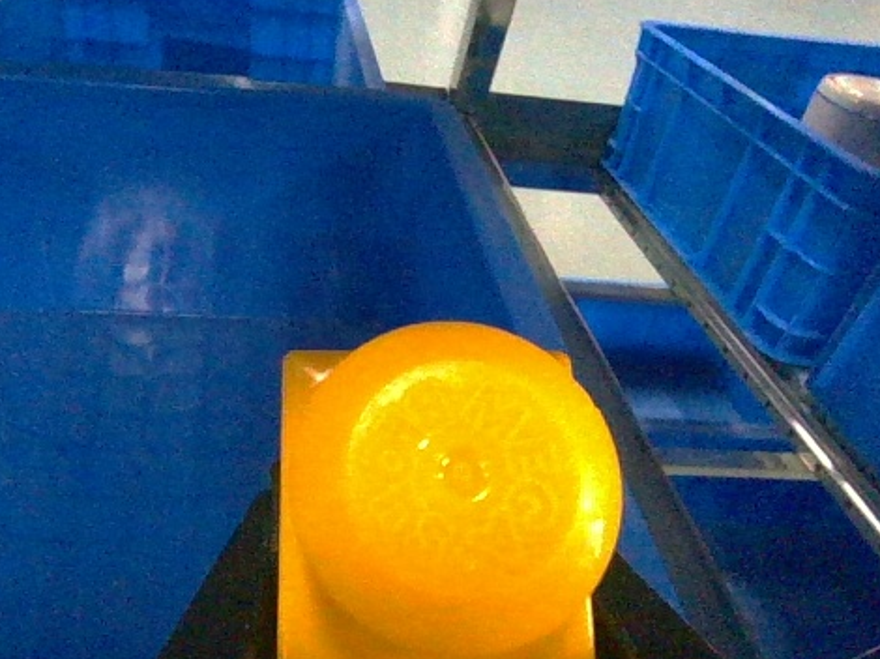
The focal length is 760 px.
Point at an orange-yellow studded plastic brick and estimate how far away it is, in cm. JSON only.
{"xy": [454, 483], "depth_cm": 6.4}
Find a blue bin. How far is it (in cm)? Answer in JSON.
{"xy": [66, 12], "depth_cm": 79.5}
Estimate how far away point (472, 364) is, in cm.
6.8
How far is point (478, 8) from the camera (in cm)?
78.1
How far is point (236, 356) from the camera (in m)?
0.51
